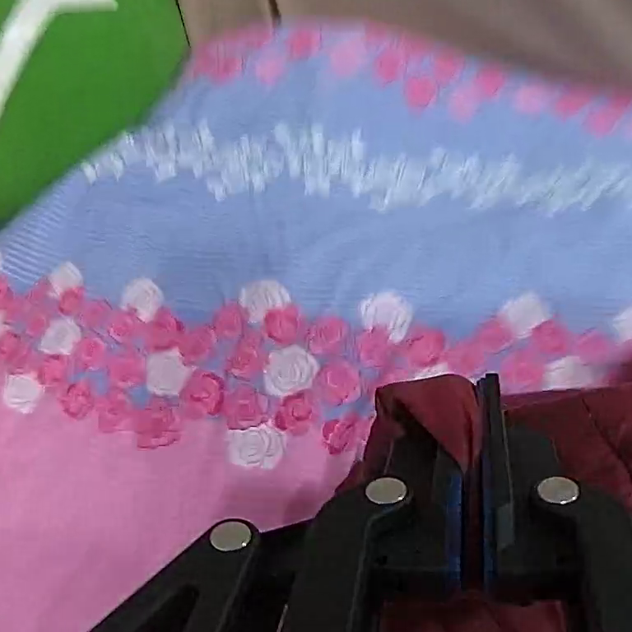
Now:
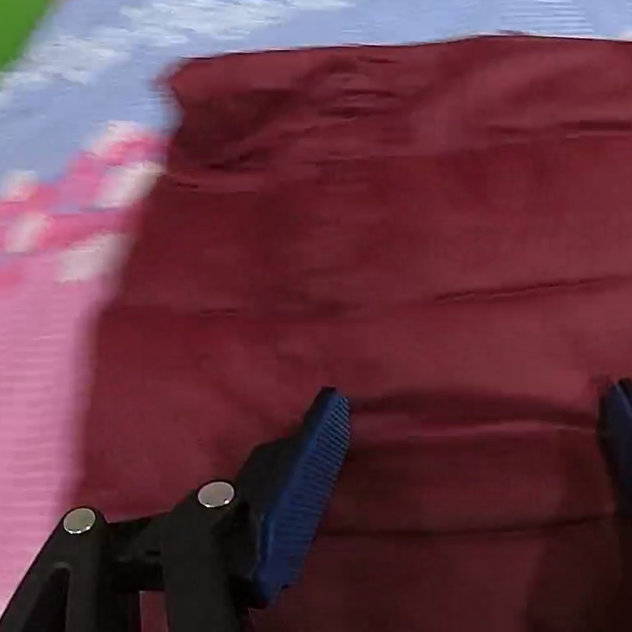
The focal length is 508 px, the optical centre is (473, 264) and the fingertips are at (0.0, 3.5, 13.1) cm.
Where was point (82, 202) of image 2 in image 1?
[227, 364]
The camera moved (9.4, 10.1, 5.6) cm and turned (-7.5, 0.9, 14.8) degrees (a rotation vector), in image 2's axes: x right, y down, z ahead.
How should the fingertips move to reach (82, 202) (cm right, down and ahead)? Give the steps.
Same point in image 1: (227, 364)
Lens distortion: too large to triangulate
Depth by eye ≈ 23.4 cm
Right of the camera ≈ -23.3 cm
Down from the camera ≈ -3.7 cm
Offset = (right, down, depth) - fingertips = (-23.3, -3.7, 23.4) - (0.0, 3.5, 13.1) = (-23.3, -7.2, 10.3) cm
Between the fingers? no
